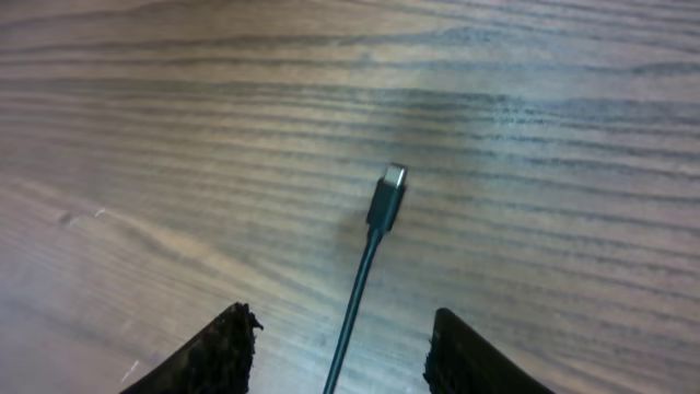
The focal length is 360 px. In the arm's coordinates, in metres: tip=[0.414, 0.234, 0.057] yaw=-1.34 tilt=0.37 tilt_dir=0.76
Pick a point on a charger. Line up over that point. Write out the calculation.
Charger: pixel (372, 236)
Going straight down, the gripper lands at: (375, 258)
Offset right in the image ≈ -0.001 m
Offset up in the image ≈ 0.009 m
Image right, in the arm's axes = (cos(yaw), sin(yaw)) = (cos(-1.34), sin(-1.34)) = (0.229, -0.973)
Image up, in the arm's axes = (-sin(yaw), cos(yaw)) = (0.973, 0.229)
Move = offset right × image right + offset up × image up = -0.001 × (0.229, -0.973) + 0.009 × (0.973, 0.229) = (0.009, 0.003) m
Target = tip + move = (0.414, 0.234) + (0.009, 0.003) = (0.423, 0.237) m
Length of the move = √(0.009² + 0.003²) = 0.009 m
Lined up before the move (within 0.02 m)? 0.009 < 0.02, so yes
